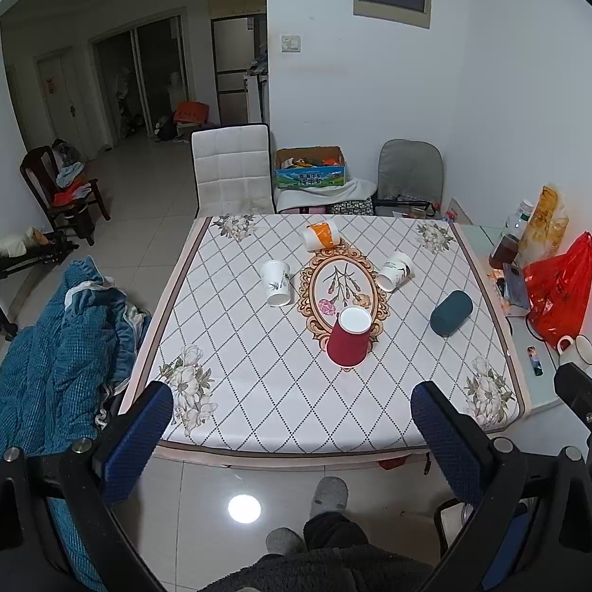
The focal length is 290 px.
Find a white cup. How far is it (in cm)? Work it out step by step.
Pixel: (276, 280)
Opposite edges: (274, 260), (276, 306)
Apparent size = √((276 - 274)² + (306 - 260)²) = 46 px
True size ≈ 10.5 cm
Depth = focal length × true size / apparent size = 290 × 10.5 / 46 = 66.2 cm
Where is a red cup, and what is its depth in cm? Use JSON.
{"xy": [350, 335], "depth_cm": 50.0}
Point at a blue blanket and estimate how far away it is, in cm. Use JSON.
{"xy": [59, 365], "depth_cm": 78.7}
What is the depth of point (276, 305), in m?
0.666
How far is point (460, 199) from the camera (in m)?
1.278
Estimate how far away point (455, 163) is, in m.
1.258
